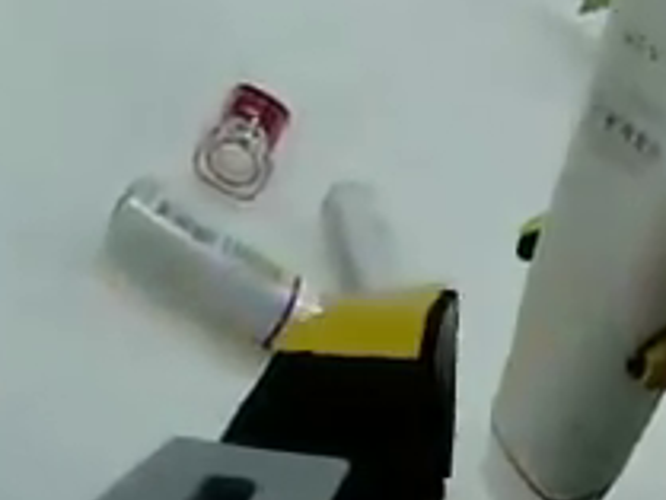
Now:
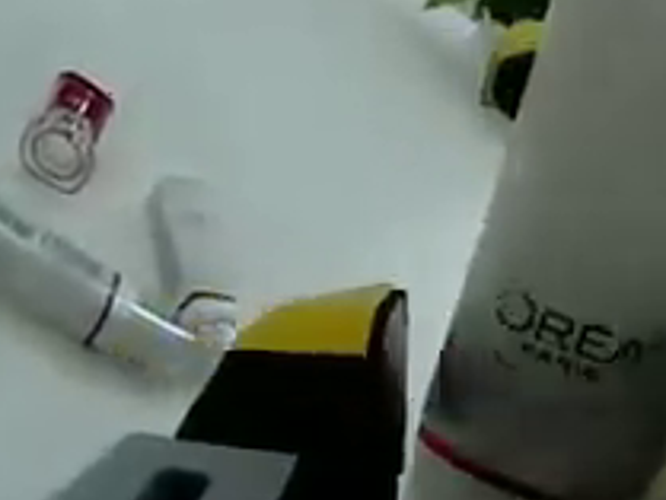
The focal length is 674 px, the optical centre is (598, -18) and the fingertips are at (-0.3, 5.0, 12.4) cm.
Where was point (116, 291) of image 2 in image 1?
[297, 294]
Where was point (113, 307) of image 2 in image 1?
[293, 309]
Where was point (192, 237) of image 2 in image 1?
[371, 240]
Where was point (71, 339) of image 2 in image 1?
[251, 341]
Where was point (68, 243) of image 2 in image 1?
[248, 248]
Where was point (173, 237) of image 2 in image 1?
[351, 240]
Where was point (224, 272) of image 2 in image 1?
[397, 273]
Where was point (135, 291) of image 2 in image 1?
[315, 293]
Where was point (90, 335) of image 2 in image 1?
[270, 337]
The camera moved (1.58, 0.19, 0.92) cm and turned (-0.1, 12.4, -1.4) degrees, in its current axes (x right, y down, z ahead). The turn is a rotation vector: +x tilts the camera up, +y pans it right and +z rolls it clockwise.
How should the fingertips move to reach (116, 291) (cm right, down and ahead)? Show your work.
Match in image 1: (297, 294)
Lens distortion: too large to triangulate
Depth ≈ 19.7 cm
Right of the camera ≈ -19.3 cm
Down from the camera ≈ 12.3 cm
Offset = (right, down, depth) − fingertips = (-19.3, 12.3, 19.7) − (-0.3, 5.0, 12.4) = (-19.0, 7.3, 7.3) cm
Would closing now pinch that exact spot? no
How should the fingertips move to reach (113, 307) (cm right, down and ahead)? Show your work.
Match in image 1: (293, 309)
Lens distortion: too large to triangulate
Depth ≈ 18.9 cm
Right of the camera ≈ -18.9 cm
Down from the camera ≈ 12.6 cm
Offset = (right, down, depth) − fingertips = (-18.9, 12.6, 18.9) − (-0.3, 5.0, 12.4) = (-18.6, 7.6, 6.5) cm
Would closing now pinch that exact spot? no
